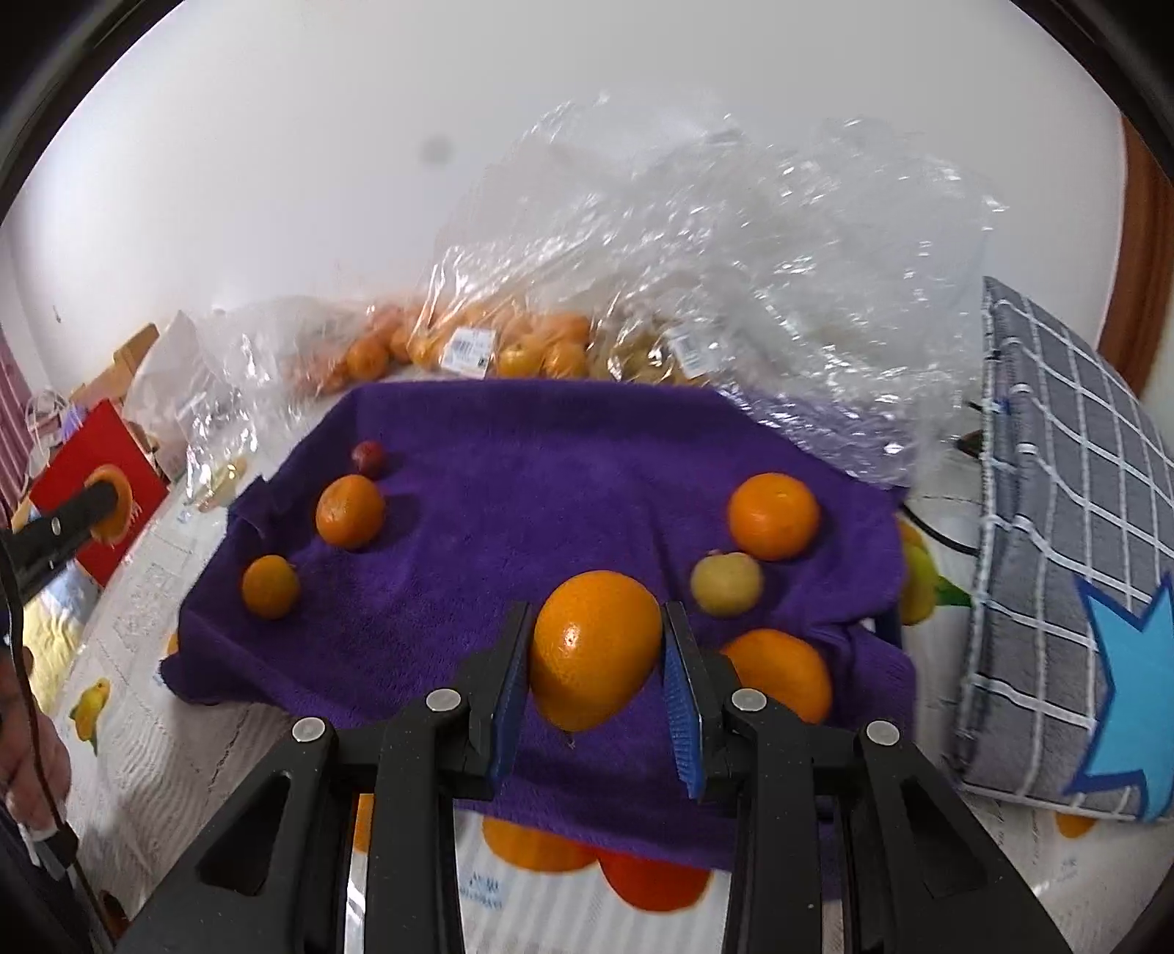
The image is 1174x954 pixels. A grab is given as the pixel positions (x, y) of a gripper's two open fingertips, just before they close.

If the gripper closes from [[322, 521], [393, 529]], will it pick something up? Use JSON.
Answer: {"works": true}

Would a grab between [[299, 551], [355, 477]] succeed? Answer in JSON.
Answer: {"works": false, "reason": "slips"}

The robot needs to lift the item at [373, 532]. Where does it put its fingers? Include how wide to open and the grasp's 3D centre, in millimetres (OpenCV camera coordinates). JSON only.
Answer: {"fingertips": [[313, 558], [399, 489]], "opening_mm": 64, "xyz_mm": [-133, 13, 226]}

